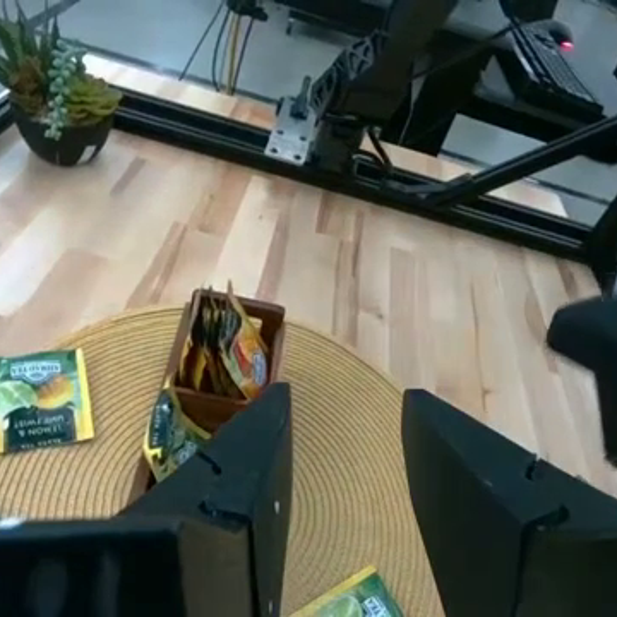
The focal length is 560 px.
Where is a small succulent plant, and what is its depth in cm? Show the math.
Position in the image: (38, 69)
Edges: (11, 94), (68, 40)
Apparent size = √((68 - 11)² + (94 - 40)²) = 79 px
Real size ≈ 7.7 cm
Depth = focal length · real size / apparent size = 560 · 7.7 / 79 = 54.6 cm
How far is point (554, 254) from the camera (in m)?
0.717
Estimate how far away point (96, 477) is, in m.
0.355
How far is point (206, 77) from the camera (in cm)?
281.0
